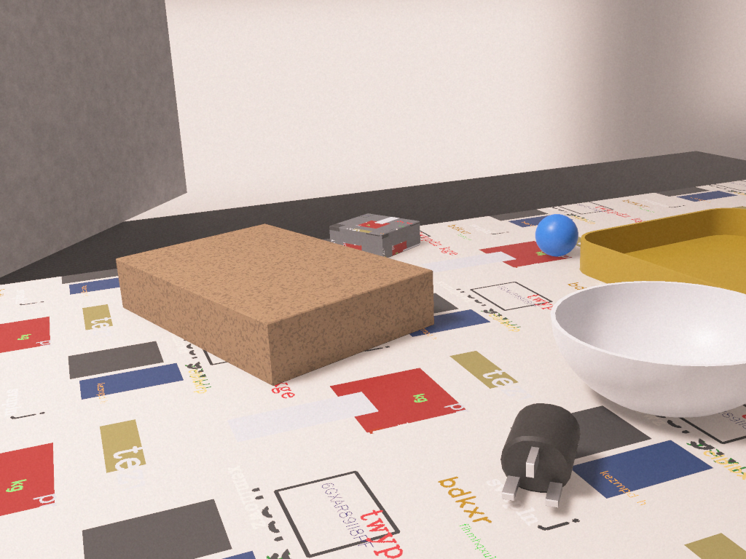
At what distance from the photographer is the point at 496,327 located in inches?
25.78

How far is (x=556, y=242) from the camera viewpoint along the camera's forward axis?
2.657 ft

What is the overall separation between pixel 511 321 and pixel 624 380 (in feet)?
0.660

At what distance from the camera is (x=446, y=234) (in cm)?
93.5

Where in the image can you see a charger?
[540, 451]

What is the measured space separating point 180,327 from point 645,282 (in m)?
0.359

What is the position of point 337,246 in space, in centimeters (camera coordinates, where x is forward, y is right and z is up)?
(73.0, -3.1, 3.0)

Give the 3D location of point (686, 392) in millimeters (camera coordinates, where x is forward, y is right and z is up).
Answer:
(458, 175, -63)

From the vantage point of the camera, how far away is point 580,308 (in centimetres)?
57.2

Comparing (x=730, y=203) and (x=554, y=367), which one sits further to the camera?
(x=730, y=203)

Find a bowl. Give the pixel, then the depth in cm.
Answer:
(658, 336), 57.8 cm

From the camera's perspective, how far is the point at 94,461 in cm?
48.2

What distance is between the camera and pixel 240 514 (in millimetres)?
424

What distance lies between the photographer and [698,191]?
1.082 meters

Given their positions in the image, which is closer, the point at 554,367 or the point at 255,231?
the point at 554,367

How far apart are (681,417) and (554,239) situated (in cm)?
34.2

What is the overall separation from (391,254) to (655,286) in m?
0.330

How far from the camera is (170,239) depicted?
15.121ft

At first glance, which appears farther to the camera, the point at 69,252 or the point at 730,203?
the point at 69,252
